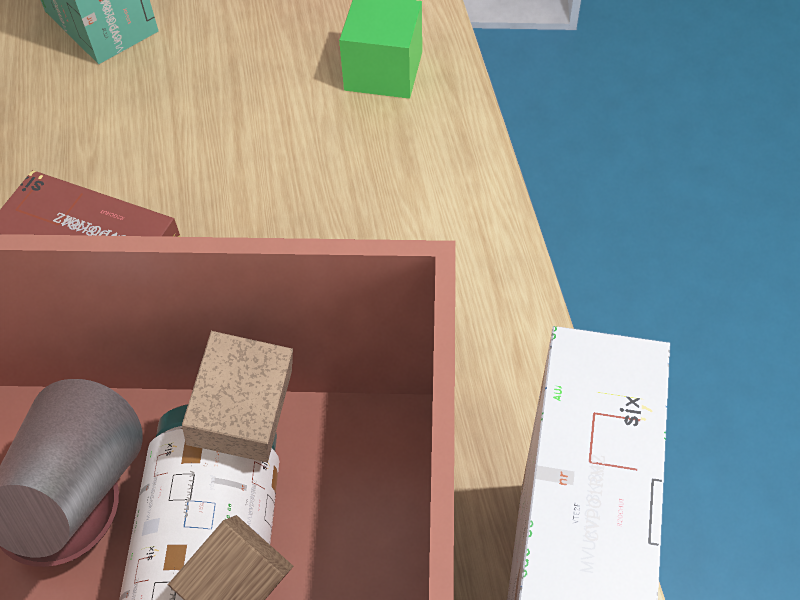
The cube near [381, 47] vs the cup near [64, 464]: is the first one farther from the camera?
yes
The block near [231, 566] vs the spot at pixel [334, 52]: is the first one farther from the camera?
no
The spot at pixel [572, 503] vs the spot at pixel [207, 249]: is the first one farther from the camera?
no
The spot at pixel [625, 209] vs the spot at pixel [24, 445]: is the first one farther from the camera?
yes
